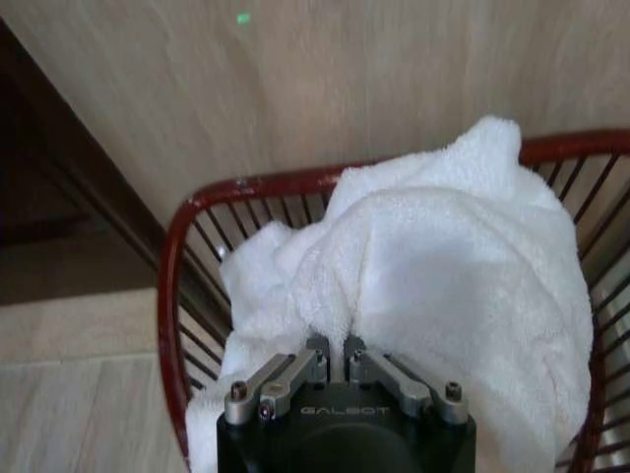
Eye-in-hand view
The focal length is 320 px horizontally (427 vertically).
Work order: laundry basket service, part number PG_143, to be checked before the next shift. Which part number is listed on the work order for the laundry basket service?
PG_143
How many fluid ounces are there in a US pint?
16 fluid ounces
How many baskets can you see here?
Just one
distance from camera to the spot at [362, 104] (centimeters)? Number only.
25.9
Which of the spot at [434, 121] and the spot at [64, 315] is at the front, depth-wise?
spot at [434, 121]
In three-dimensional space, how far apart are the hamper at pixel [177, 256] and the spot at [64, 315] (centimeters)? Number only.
67.2
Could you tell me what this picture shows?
A black robot gripper is holding part of a fluffy white cloth, which looks like a towel, in a dark red slatted basket beside a beige wall.
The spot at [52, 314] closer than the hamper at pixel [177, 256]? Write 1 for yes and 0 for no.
0
